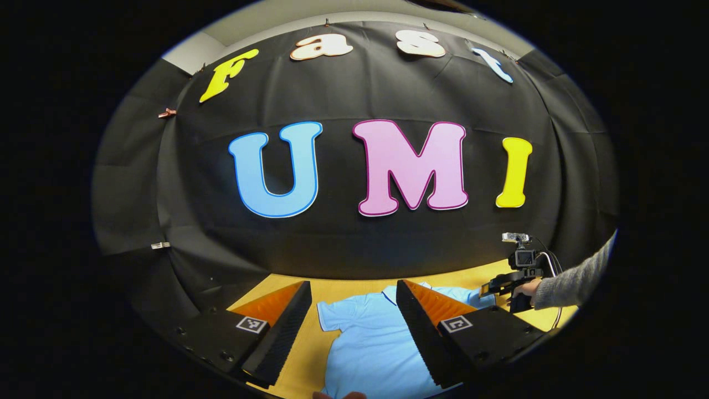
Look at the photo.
- depth of the wooden table at <343, 291>
1) 57.0 cm
2) 86.3 cm
- 1
- The spot at <258, 268> is how far from the camera?
1) 63.2 cm
2) 34.0 cm
- 1
- Is the spot at <327, 273> less than 30 cm out from the lens?
1) No
2) Yes
- 1
- delta depth the spot at <329, 284> vs the spot at <429, 93>?
1) 18.8 cm
2) 38.6 cm
- 1
- How far back from the lens is the spot at <370, 326>?
1) 37.5 cm
2) 25.4 cm
- 1
- depth from camera for the spot at <210, 209>
1) 34.0 cm
2) 53.0 cm
- 2
- Give the depth of the spot at <420, 177> relative to the camera.
1) 47.5 cm
2) 22.3 cm
- 1
